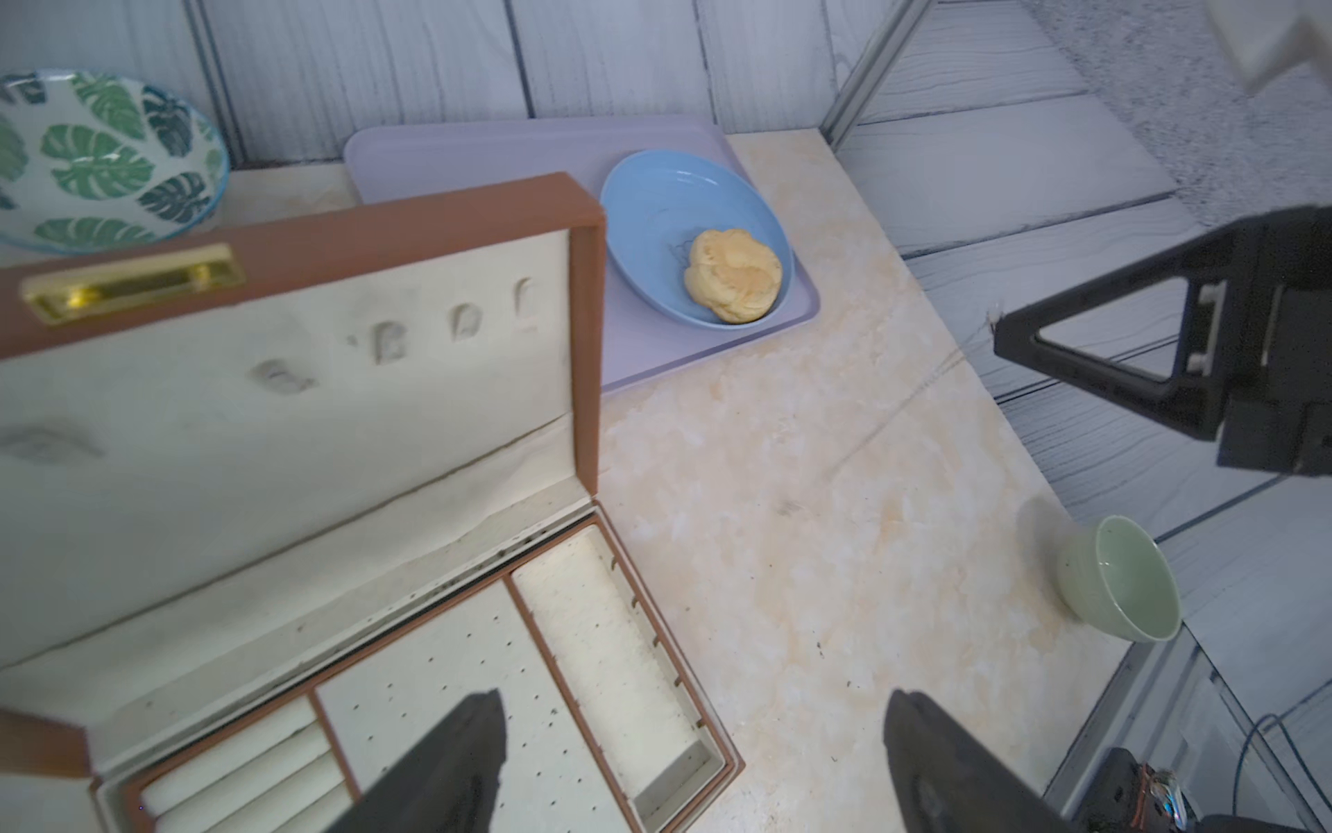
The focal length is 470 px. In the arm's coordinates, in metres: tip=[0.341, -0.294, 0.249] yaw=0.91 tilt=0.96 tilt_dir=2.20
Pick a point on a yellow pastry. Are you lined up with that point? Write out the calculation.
Yellow pastry: at (732, 275)
Where the gripper would land if lowered vertically: (559, 688)
Gap right in the image: about 0.123 m
Gap up in the image: about 0.311 m
Image right, in the arm's axes = (cos(yaw), sin(yaw)) = (cos(0.91), sin(0.91)) = (0.614, 0.790)
Image up, in the arm's axes = (-sin(yaw), cos(yaw)) = (-0.790, 0.614)
Move = gap right * image right + gap up * image up = 0.123 * (0.614, 0.790) + 0.311 * (-0.790, 0.614) = (-0.170, 0.288) m
New position = tip + move = (0.341, -0.294) + (-0.170, 0.288) = (0.171, -0.006) m
Length of the move = sqrt((-0.170)^2 + 0.288^2) = 0.334 m
Lined up (within 0.02 m)? 0.334 >= 0.02, so no
